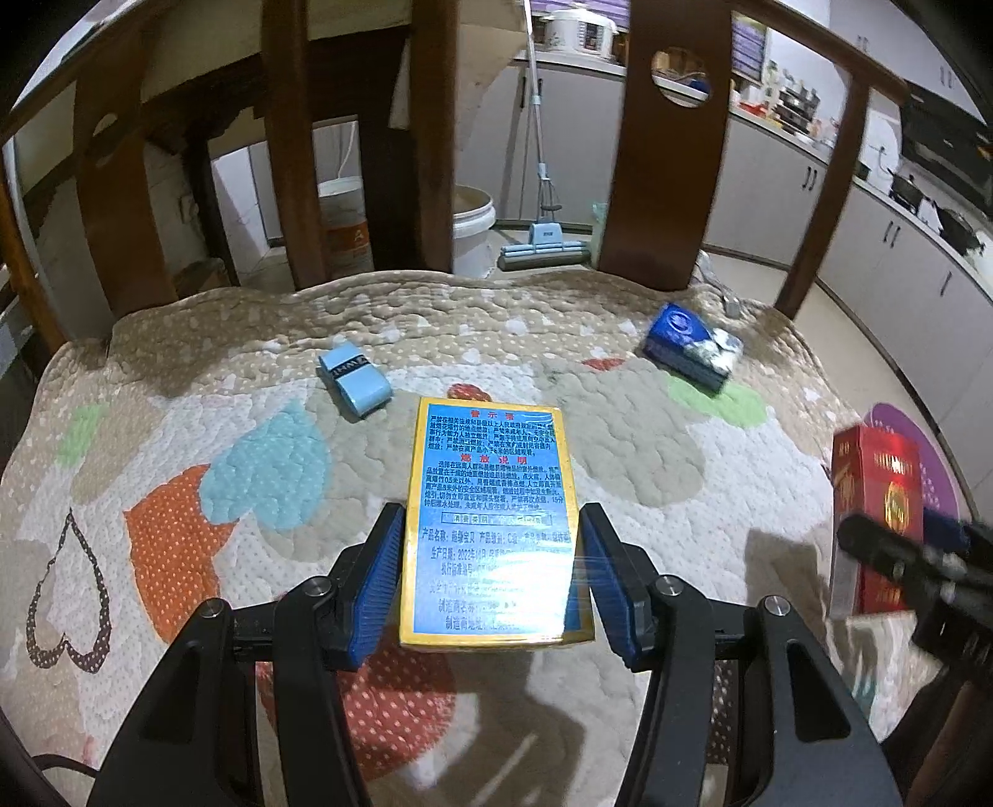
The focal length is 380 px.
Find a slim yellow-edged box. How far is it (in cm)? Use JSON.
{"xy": [491, 516], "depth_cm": 11.1}
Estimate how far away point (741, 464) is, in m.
0.208
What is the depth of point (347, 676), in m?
0.121
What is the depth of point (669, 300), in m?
0.307
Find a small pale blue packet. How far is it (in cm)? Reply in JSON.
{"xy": [355, 379], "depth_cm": 22.4}
